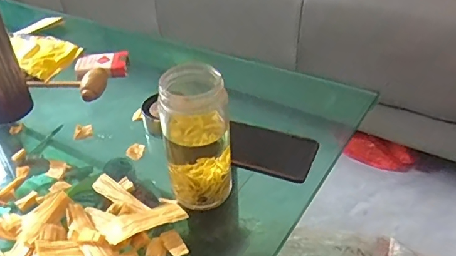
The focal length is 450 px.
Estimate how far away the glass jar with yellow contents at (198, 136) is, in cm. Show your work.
Edges: (190, 62), (199, 210)
Physical size ≈ 15.8 cm
Size in pixels = √((199 − 190)² + (210 − 62)²) = 148 px
Distance from the camera = focal length × physical size ÷ size in pixels = 450 × 15.8 ÷ 148 = 48.0 cm
